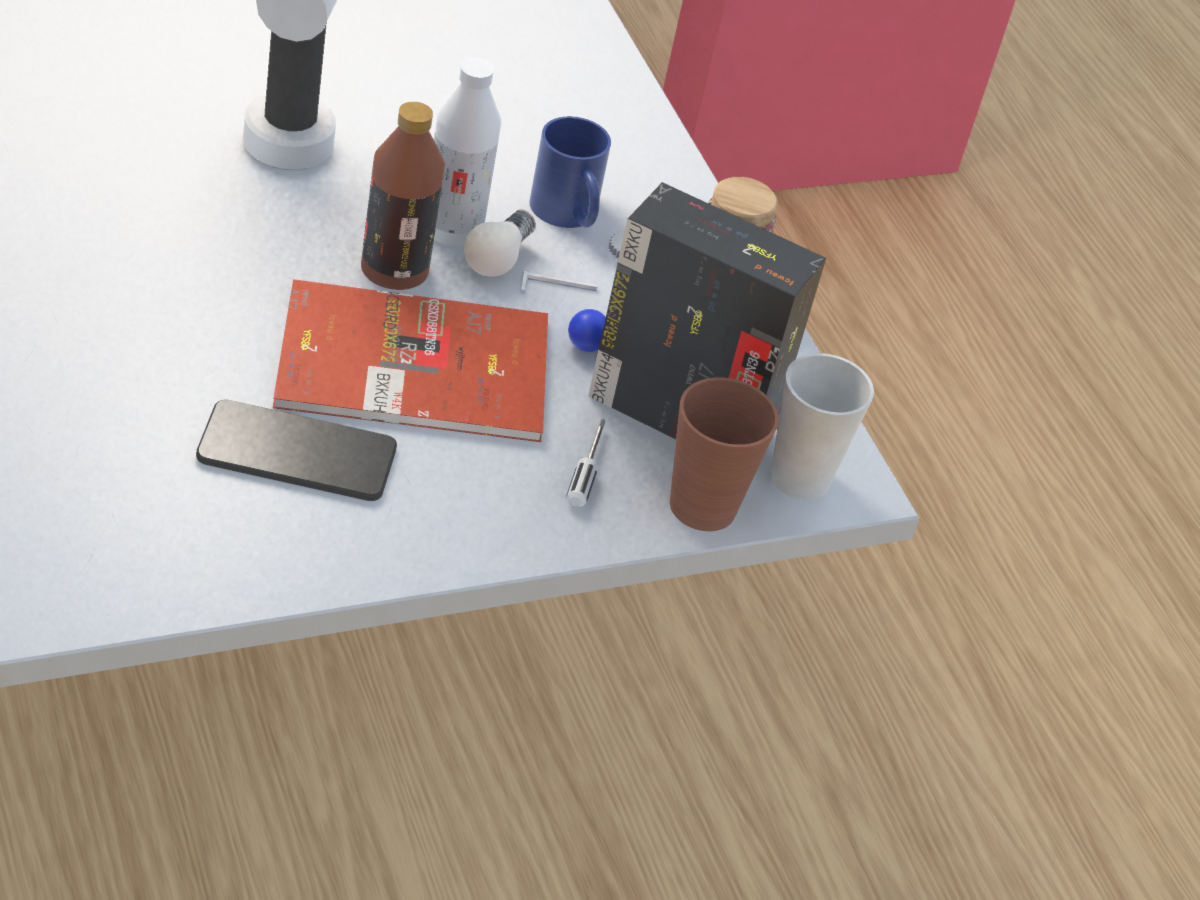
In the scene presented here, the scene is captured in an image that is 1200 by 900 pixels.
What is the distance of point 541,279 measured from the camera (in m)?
2.166

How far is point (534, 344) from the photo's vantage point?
6.846 feet

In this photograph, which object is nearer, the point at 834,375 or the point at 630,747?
the point at 834,375

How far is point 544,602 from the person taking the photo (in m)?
2.879

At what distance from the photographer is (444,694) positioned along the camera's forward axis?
274.9 centimetres

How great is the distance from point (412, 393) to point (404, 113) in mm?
243

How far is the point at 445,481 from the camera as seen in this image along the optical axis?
1.962 metres

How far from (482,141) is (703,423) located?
349 mm

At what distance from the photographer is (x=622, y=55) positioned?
2.455 meters

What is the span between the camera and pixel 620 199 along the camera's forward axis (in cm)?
227.8

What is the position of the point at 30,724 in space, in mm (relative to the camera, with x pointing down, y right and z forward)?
(308, -638, 2619)

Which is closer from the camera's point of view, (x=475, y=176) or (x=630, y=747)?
(x=475, y=176)

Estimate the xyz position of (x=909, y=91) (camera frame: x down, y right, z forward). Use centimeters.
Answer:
(-53.8, 46.4, 350.6)

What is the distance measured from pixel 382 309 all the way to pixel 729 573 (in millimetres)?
991

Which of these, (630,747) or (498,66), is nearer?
(498,66)

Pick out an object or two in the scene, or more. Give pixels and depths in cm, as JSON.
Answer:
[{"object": "mug", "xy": [570, 172], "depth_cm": 218.6}, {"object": "screwdriver", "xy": [584, 474], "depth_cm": 197.1}]

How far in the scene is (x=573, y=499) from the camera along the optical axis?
6.418 feet

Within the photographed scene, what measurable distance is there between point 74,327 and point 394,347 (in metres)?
0.276
